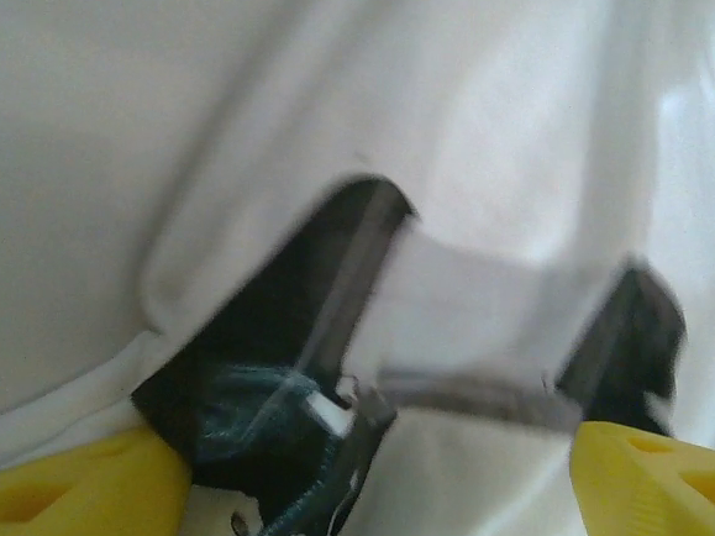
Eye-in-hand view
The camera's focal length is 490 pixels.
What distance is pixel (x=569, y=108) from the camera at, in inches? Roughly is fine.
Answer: approximately 6 in
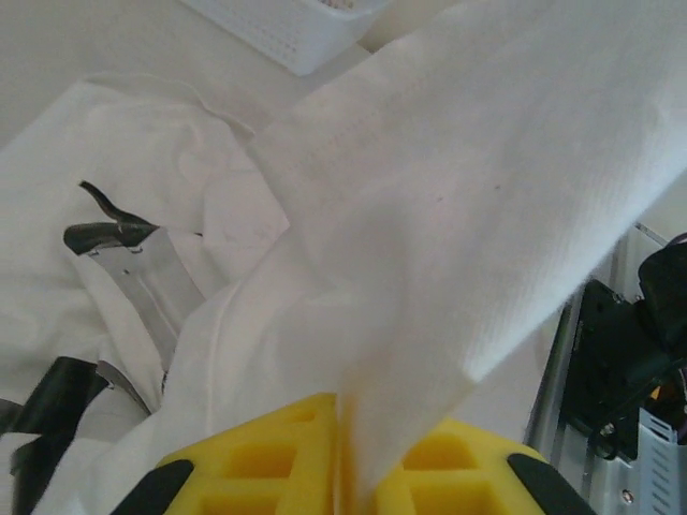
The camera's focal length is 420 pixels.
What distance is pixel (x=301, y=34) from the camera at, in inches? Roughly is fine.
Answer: approximately 18 in
